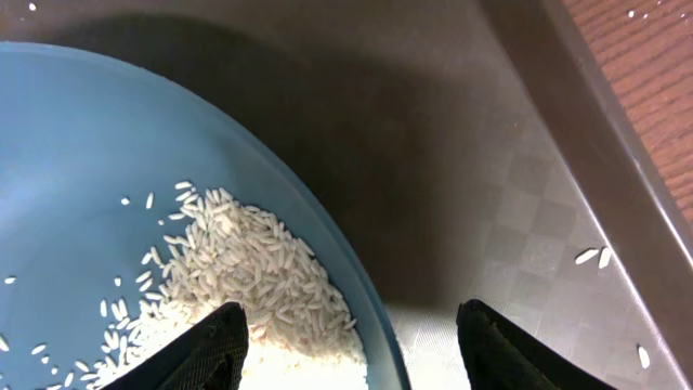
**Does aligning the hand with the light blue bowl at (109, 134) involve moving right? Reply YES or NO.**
NO.

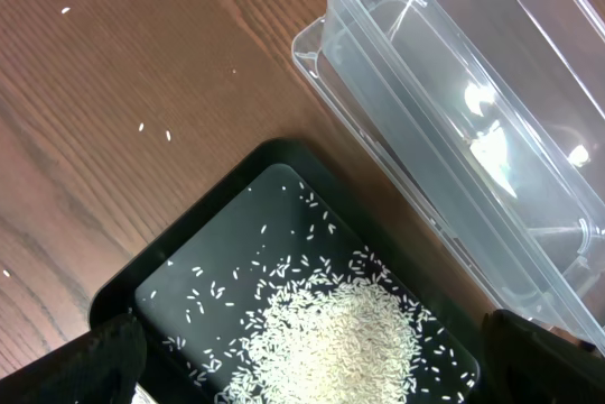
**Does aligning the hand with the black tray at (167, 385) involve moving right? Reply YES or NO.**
NO.

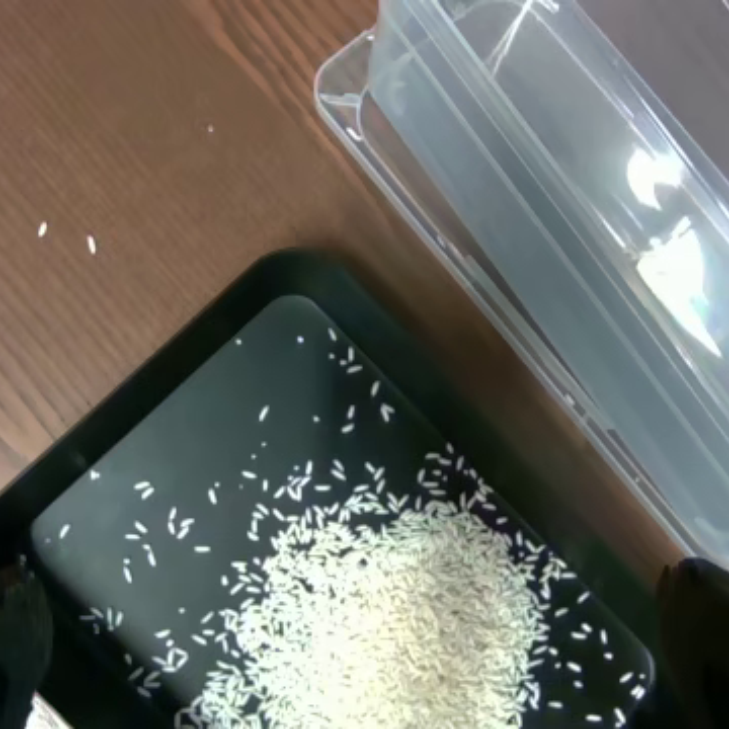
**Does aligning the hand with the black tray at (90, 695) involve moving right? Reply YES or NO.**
NO.

